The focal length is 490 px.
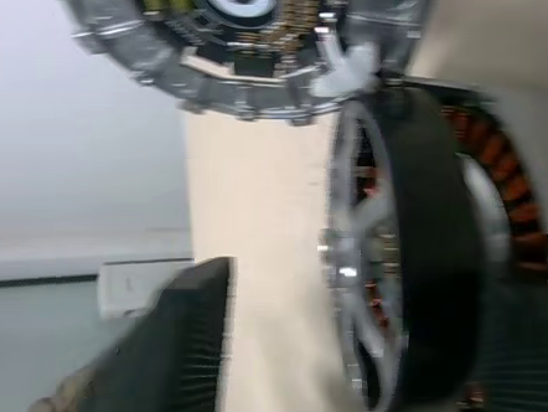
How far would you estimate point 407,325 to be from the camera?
89 mm

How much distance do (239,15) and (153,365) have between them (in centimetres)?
9.2

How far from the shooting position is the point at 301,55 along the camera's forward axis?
131 mm

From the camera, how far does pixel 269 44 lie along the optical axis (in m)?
0.130

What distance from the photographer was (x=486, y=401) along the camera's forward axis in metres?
0.082

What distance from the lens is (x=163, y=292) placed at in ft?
0.265

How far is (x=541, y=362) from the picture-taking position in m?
0.071

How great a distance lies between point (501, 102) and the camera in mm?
106

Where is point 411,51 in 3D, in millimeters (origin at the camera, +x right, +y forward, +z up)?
(35, 126, 40)

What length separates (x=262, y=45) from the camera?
131 mm

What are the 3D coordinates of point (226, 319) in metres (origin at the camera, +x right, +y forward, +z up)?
(-0.009, 0.090, -0.021)

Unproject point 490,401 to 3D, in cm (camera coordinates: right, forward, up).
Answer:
(3.7, 8.1, -3.3)

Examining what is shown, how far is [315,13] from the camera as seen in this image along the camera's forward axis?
12.2 cm
